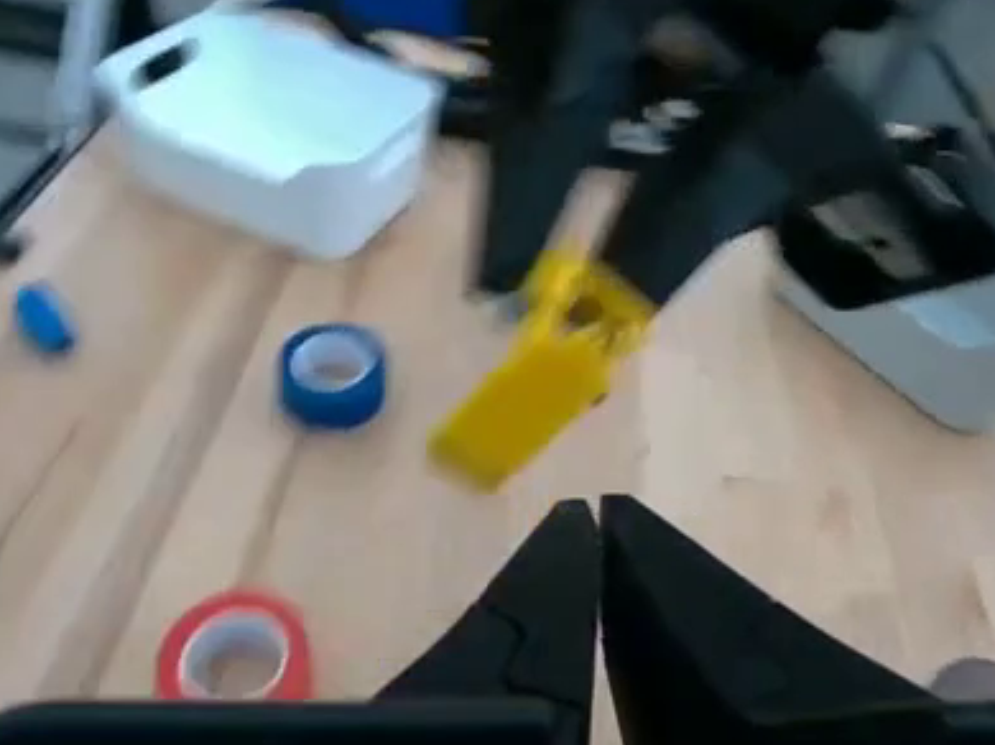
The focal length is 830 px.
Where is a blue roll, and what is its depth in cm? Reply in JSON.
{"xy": [335, 366], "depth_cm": 46.9}
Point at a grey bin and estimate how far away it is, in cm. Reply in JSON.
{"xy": [970, 373], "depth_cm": 49.8}
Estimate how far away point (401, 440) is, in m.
0.460
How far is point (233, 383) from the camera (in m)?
0.470
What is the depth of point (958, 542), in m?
0.466
